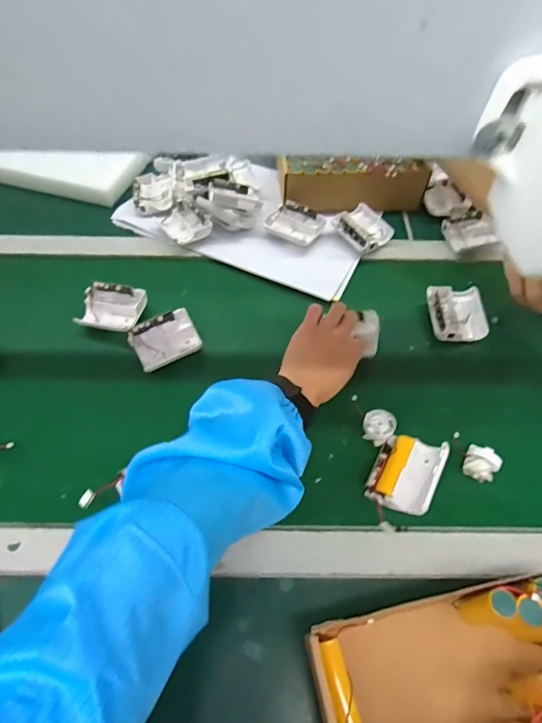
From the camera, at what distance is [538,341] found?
0.582 metres

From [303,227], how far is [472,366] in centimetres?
32.9

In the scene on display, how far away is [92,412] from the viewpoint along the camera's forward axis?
0.492 meters

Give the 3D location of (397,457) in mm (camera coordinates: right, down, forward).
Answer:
(137, 104, 458)

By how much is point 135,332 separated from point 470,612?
0.477 meters

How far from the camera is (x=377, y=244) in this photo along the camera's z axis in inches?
25.52

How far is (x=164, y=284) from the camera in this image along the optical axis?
63.4 cm

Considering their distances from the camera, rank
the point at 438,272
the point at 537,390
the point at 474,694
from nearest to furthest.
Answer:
the point at 474,694, the point at 537,390, the point at 438,272

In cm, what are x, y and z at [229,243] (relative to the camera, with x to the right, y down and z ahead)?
(-6.5, -18.6, 66.6)

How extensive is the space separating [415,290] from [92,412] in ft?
1.590

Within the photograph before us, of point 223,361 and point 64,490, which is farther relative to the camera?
point 223,361

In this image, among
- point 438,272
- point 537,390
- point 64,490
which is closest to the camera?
point 64,490

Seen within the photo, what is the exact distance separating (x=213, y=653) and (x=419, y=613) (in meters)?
0.203

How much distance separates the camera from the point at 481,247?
26.11 inches

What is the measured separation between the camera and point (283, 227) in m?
0.675

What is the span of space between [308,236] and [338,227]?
5.2 centimetres

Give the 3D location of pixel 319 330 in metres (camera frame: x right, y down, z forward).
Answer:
(0.054, -0.035, 0.467)

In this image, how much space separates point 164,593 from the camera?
0.835 feet

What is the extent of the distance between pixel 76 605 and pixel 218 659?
0.254 meters

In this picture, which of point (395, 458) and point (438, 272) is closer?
point (395, 458)

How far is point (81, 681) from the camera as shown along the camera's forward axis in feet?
0.683

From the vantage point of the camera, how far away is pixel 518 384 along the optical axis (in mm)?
550

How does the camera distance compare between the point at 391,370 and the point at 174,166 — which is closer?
the point at 391,370
